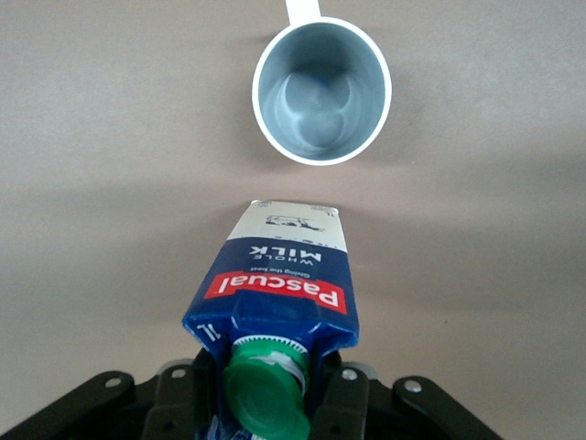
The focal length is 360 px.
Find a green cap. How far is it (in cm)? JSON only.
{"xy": [261, 387], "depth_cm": 11.9}
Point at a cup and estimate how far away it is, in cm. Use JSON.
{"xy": [322, 87], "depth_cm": 29.1}
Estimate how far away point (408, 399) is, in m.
0.10
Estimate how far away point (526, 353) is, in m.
0.34
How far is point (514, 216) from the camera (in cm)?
31.0
